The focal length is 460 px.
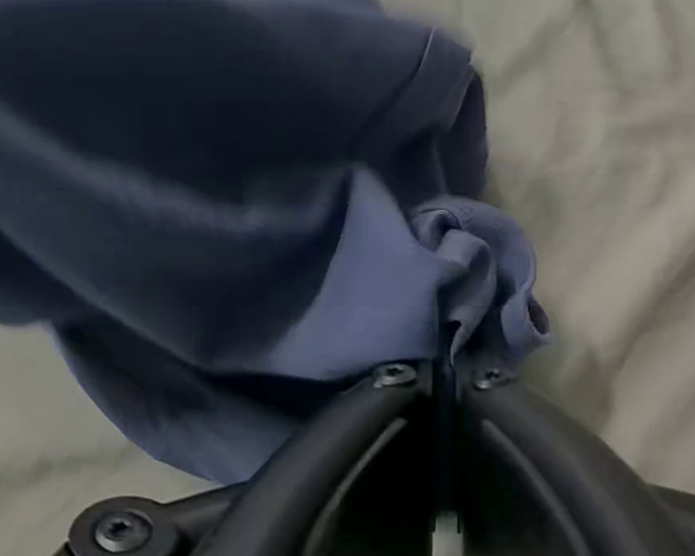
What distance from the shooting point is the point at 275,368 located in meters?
0.129

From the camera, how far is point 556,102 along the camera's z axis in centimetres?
21.2

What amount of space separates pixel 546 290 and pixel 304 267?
0.095 m

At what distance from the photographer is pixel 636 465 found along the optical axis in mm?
133

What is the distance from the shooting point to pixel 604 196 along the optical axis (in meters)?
0.183

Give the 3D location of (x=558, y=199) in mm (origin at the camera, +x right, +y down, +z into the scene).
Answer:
(93, -33, 185)

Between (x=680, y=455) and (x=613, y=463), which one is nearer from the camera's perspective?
(x=613, y=463)

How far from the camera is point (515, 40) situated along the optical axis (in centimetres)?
23.6

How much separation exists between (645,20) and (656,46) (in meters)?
0.037

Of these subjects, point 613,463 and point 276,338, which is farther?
point 276,338

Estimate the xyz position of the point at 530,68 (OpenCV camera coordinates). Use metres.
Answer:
(0.104, -0.118, 0.225)

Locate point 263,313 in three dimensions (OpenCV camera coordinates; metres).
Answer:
(-0.025, 0.011, 0.135)

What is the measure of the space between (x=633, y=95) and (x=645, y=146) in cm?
4.3

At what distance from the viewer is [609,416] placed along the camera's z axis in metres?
0.142

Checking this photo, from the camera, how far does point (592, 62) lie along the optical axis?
0.226m

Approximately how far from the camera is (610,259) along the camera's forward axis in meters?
0.169

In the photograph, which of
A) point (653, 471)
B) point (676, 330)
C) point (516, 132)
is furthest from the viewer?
point (516, 132)

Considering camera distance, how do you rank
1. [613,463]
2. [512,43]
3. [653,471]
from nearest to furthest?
[613,463], [653,471], [512,43]

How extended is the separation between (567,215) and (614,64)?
0.434ft

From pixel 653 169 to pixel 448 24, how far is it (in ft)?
0.506

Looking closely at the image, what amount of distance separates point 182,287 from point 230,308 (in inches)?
0.59

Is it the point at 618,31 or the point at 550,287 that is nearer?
the point at 550,287

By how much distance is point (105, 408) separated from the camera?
135 millimetres
